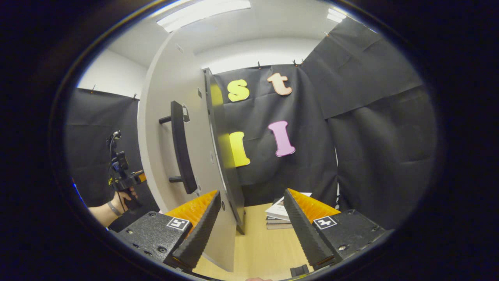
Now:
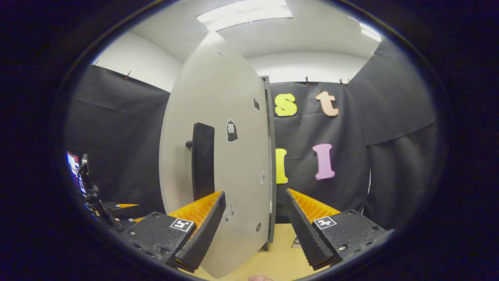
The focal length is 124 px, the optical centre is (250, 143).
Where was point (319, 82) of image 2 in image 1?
[271, 66]
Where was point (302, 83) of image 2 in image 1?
[254, 68]
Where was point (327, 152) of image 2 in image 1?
[283, 129]
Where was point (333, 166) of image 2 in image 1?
[292, 142]
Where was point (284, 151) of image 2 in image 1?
[241, 134]
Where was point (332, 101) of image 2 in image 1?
[284, 81]
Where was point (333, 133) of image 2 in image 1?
[288, 110]
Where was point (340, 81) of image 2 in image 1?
[293, 62]
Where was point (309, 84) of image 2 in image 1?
[261, 68]
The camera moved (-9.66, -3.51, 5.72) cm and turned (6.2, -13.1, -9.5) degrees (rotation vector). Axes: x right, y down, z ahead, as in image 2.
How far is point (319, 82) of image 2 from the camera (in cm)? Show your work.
Same point in image 1: (271, 66)
Lens distortion: too large to triangulate
Estimated depth ≈ 92.5 cm
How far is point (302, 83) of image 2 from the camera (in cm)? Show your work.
Same point in image 1: (254, 68)
Lens distortion: too large to triangulate
Estimated depth ≈ 98.5 cm
